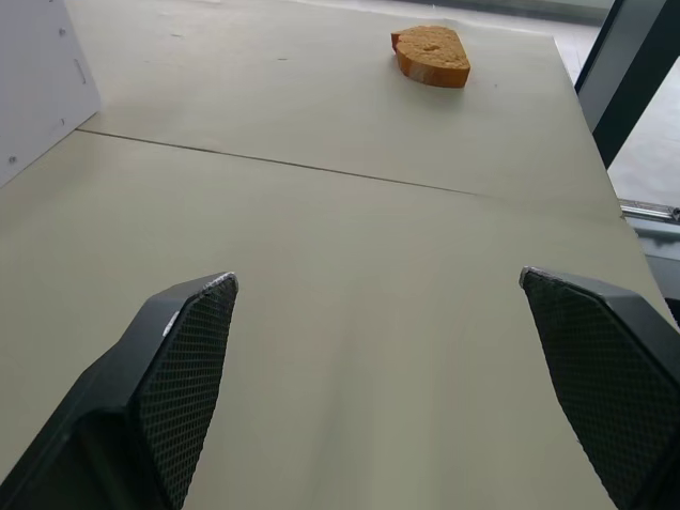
Prompt: Please tell me whether the point at (638, 334) or the point at (296, 148) is farther from the camera.
Response: The point at (296, 148).

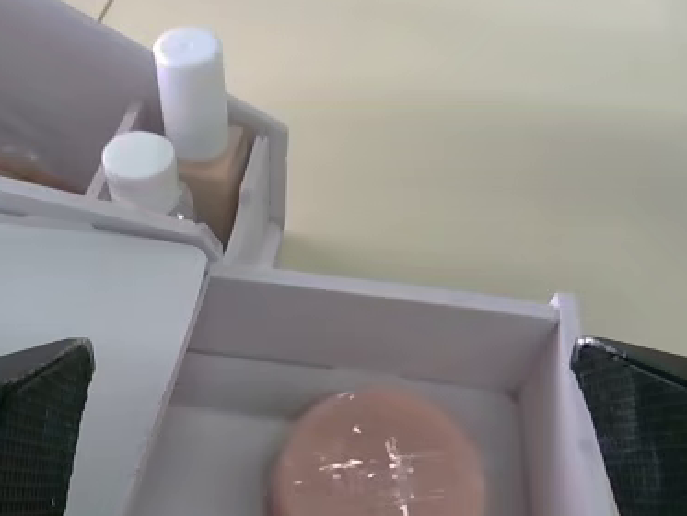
Prompt: Please tell me whether the point at (61, 496) or the point at (161, 244) is farther from the camera.
Response: The point at (161, 244).

